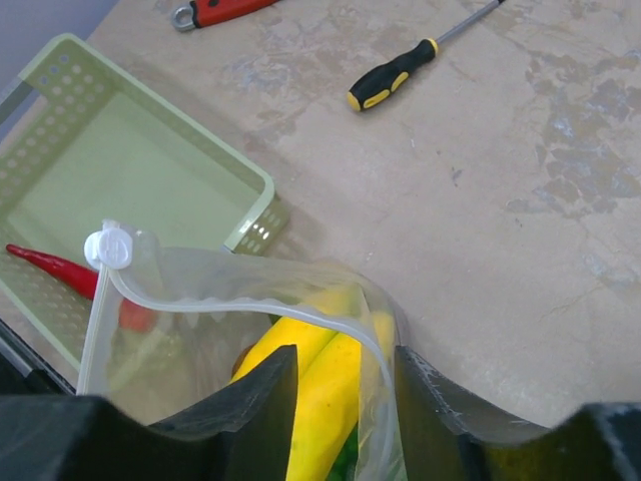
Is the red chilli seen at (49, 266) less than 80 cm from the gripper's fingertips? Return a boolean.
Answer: True
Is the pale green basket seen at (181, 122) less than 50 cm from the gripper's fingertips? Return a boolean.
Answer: True
